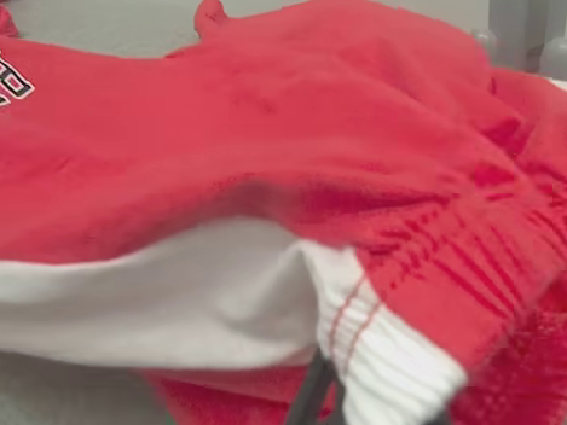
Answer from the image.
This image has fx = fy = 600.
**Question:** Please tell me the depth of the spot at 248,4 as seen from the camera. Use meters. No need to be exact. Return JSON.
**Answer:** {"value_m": 0.75}

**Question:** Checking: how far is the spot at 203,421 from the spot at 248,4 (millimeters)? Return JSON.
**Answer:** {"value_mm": 678}

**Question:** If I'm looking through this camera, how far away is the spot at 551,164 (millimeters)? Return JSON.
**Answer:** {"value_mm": 176}

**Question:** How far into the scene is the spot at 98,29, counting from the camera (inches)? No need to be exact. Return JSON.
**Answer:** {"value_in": 15}

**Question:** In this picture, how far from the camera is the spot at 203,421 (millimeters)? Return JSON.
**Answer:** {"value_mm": 146}

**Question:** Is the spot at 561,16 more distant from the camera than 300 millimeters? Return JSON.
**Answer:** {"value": true}

